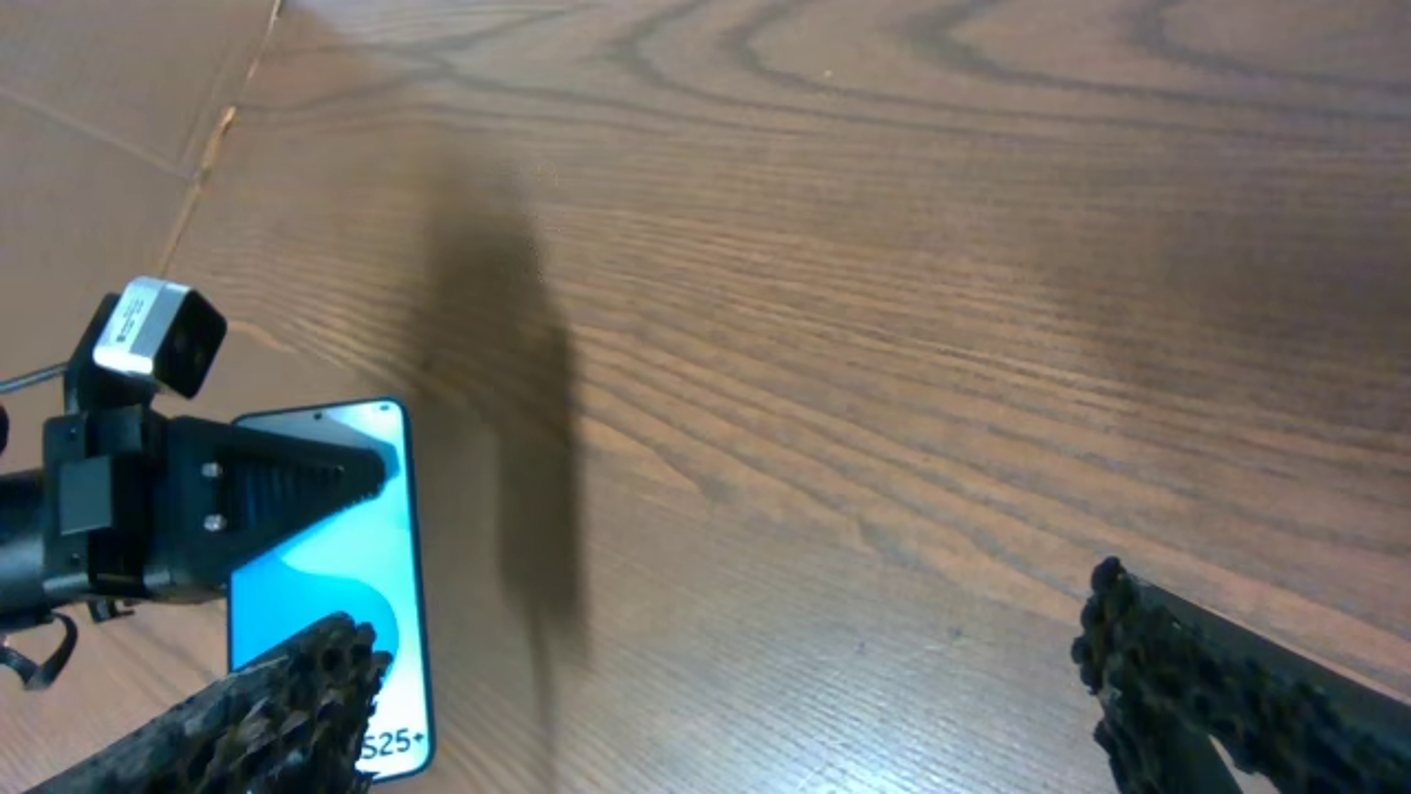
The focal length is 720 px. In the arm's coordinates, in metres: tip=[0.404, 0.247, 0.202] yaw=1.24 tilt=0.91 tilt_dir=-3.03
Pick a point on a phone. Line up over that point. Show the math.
Phone: at (345, 570)
Spot straight below the gripper: (971, 665)
Gap right in the picture ≈ -0.227 m
Gap up in the picture ≈ 0.036 m
Picture right, in the arm's axes = (cos(yaw), sin(yaw)) = (cos(1.24), sin(1.24)) = (0.325, 0.946)
Picture up, in the arm's axes = (-sin(yaw), cos(yaw)) = (-0.946, 0.325)
Move = gap right * picture right + gap up * picture up = -0.227 * (0.325, 0.946) + 0.036 * (-0.946, 0.325) = (-0.108, -0.203) m
Goal = tip + move = (0.404, 0.247) + (-0.108, -0.203) = (0.296, 0.044) m
Length of the move = sqrt((-0.108)^2 + (-0.203)^2) = 0.230 m
Lined up before moving (within 0.02 m)? 0.230 >= 0.02, so no
